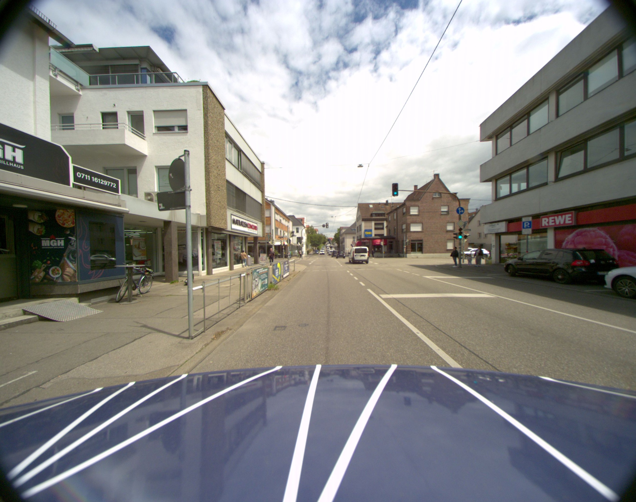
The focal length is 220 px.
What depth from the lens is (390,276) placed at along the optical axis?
13219 millimetres

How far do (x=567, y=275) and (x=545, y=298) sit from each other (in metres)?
3.18

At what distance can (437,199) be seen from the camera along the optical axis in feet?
127

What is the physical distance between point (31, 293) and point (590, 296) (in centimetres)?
1648

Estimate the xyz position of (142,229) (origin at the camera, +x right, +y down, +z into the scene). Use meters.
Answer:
(-9.87, -1.32, 12.46)

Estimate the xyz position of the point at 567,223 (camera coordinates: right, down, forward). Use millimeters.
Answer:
(13660, -1633, 12289)

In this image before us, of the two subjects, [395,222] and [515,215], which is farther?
[395,222]

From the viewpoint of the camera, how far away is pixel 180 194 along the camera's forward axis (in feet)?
11.7

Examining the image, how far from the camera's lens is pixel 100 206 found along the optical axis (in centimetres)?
645

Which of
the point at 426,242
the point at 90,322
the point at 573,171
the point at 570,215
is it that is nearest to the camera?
the point at 90,322

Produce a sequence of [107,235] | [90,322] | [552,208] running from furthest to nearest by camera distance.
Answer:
[552,208], [107,235], [90,322]

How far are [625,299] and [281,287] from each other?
11.4m

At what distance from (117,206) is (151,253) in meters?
6.65

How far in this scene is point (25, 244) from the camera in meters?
5.70

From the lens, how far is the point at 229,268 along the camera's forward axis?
16.7 m

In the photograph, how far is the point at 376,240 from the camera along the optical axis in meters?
45.6

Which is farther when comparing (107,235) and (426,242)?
(426,242)

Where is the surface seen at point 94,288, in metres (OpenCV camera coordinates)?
(-6.33, 0.99, 6.28)

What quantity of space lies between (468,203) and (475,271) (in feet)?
97.1

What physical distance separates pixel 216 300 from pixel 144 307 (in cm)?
196

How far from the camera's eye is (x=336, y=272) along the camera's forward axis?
16.5 meters

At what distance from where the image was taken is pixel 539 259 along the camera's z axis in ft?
33.4

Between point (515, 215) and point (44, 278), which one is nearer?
point (44, 278)
